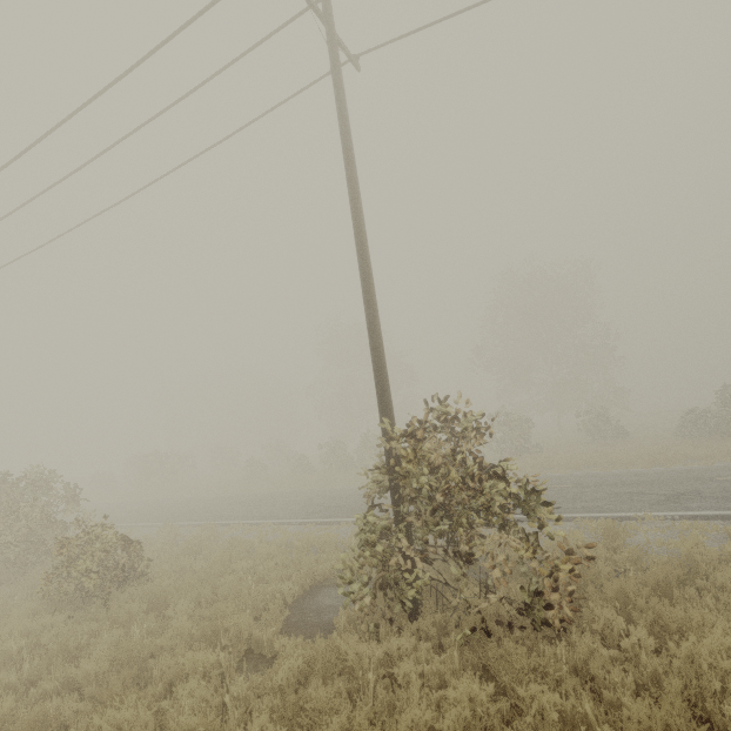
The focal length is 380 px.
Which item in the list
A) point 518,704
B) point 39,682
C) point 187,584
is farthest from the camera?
point 187,584

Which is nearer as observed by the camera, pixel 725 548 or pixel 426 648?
pixel 426 648

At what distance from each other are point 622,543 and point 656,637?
3.14 meters

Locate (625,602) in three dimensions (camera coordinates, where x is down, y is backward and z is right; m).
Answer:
(3.66, -5.85, 4.03)

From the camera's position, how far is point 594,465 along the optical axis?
62.6 ft

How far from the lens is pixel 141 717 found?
14.2ft

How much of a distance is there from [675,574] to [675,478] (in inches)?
348

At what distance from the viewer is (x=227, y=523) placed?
15657 millimetres

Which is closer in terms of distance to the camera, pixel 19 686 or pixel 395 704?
pixel 395 704

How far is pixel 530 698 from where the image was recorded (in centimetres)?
425

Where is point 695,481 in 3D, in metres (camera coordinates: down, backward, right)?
(3.75, -12.20, 10.69)

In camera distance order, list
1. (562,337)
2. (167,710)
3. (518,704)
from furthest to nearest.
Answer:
(562,337)
(167,710)
(518,704)

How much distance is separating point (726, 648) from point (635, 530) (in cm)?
560

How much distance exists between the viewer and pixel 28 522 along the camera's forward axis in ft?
38.1

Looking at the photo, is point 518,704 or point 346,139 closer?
point 518,704

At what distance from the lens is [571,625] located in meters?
5.67

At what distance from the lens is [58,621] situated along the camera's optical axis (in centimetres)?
745

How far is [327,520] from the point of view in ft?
45.6

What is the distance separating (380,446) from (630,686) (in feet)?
13.4

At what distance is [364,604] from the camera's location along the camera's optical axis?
572 cm
